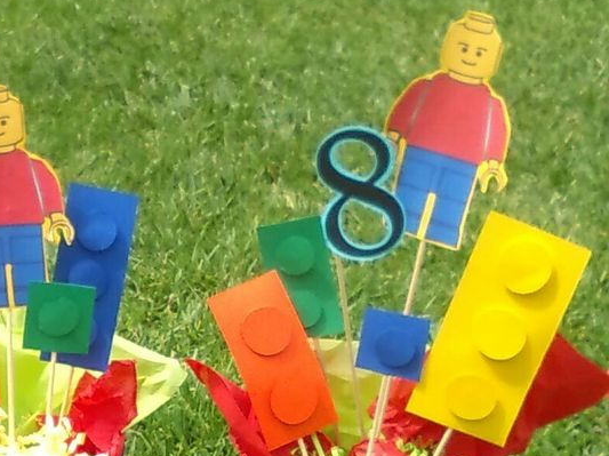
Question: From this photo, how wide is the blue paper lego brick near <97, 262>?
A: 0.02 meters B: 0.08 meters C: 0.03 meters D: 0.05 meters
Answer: D

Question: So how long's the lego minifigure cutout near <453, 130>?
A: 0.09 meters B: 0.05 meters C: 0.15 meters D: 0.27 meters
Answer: C

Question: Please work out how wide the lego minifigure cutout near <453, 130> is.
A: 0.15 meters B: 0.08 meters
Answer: B

